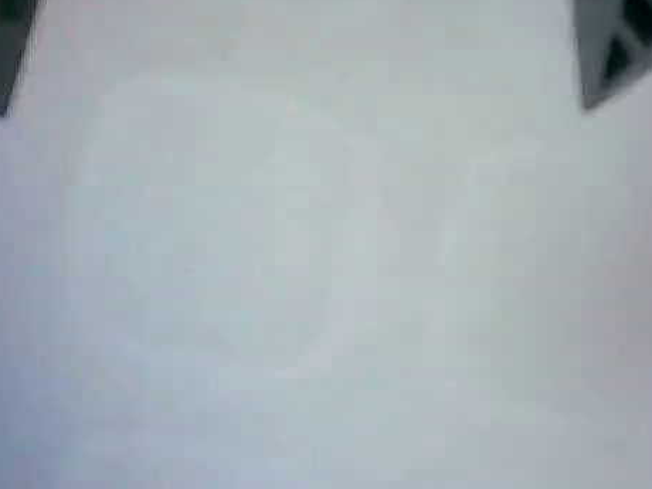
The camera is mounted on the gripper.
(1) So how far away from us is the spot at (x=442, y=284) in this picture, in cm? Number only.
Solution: 25.7
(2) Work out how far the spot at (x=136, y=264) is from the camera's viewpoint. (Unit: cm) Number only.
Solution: 27.2
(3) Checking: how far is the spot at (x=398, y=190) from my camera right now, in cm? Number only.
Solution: 26.7
